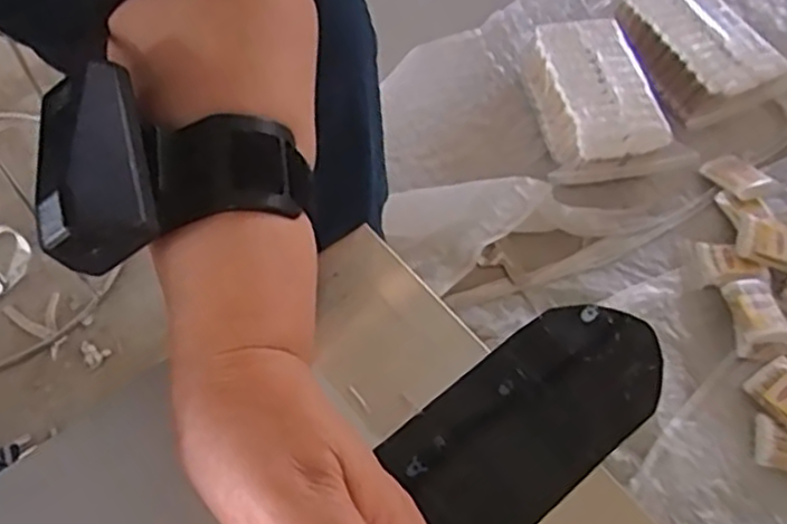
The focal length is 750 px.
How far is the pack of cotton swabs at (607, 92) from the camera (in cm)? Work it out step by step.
Endpoints: (570, 21), (617, 160)
True span ≈ 18.3 cm
Apparent span = √((617 − 570)² + (160 − 21)²) = 147 px
Distance from the camera = focal length × true span / apparent span = 750 × 18.3 / 147 = 93.4 cm
